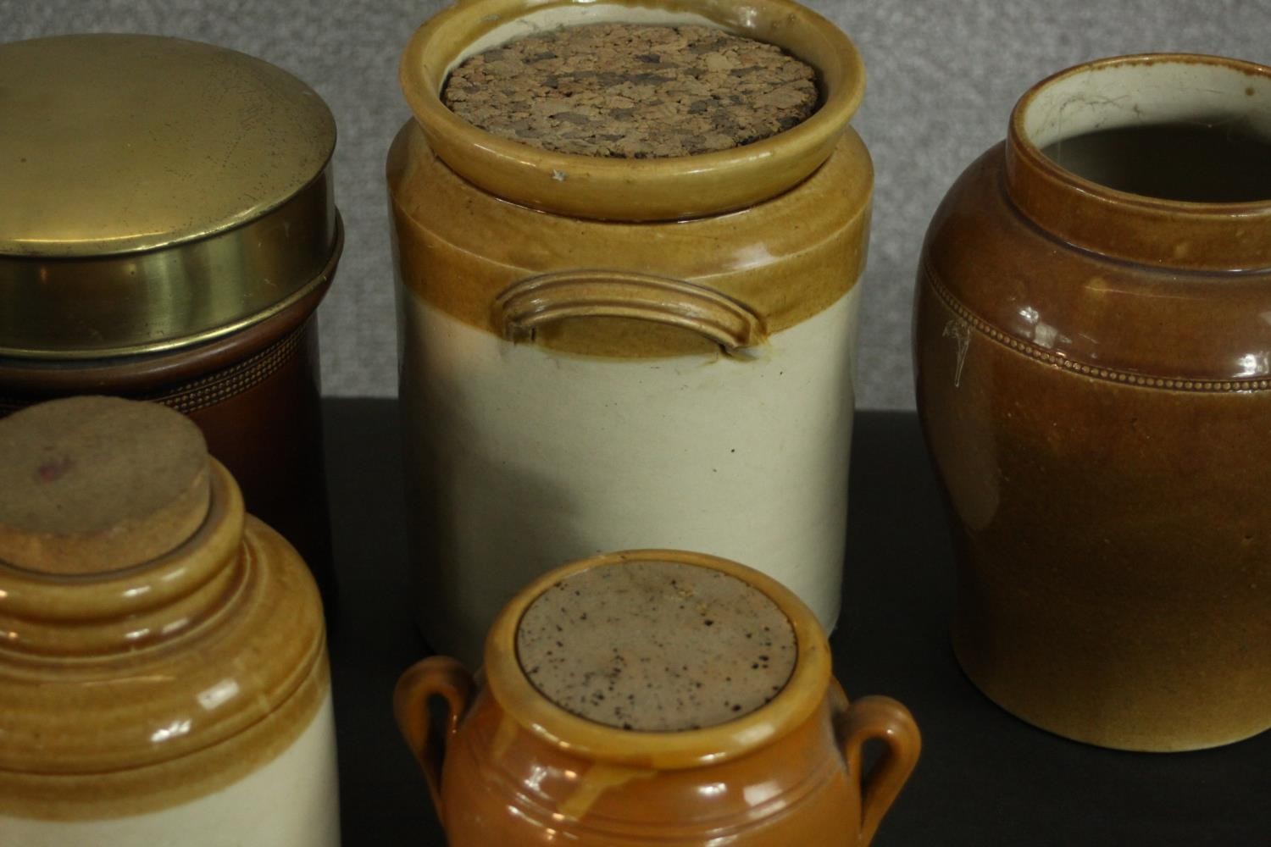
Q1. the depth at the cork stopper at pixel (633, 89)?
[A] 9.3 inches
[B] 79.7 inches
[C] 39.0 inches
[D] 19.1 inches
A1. C

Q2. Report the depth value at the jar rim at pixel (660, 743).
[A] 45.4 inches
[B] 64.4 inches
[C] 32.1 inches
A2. C

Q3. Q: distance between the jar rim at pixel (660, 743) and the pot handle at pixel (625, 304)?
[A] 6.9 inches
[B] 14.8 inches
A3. A

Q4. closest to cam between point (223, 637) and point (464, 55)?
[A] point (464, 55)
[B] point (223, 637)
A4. B

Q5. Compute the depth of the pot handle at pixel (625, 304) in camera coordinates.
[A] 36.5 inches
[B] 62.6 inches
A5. A

